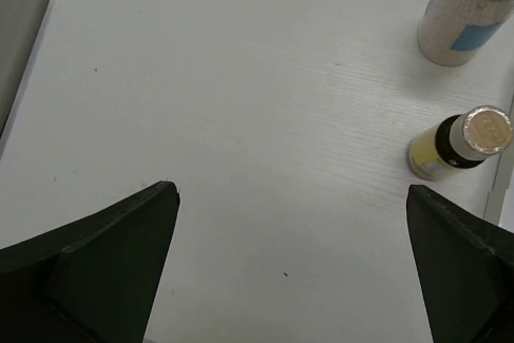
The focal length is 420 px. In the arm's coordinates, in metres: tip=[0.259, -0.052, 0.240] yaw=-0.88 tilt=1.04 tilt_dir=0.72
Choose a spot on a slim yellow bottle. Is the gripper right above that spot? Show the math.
Slim yellow bottle: pixel (454, 147)
Where the gripper would land: (312, 204)
Gap right in the image: about 0.091 m
Gap up in the image: about 0.031 m
Image right, in the arm's axes = (cos(yaw), sin(yaw)) = (cos(-0.88), sin(-0.88)) = (0.637, -0.771)
Image up, in the arm's axes = (-sin(yaw), cos(yaw)) = (0.771, 0.637)
Move = gap right * image right + gap up * image up = 0.091 * (0.637, -0.771) + 0.031 * (0.771, 0.637) = (0.082, -0.050) m
New position = tip + move = (0.259, -0.052) + (0.082, -0.050) = (0.341, -0.102) m
Length of the move = sqrt(0.082^2 + (-0.050)^2) = 0.096 m
Lined up (within 0.02 m)? 0.096 >= 0.02, so no
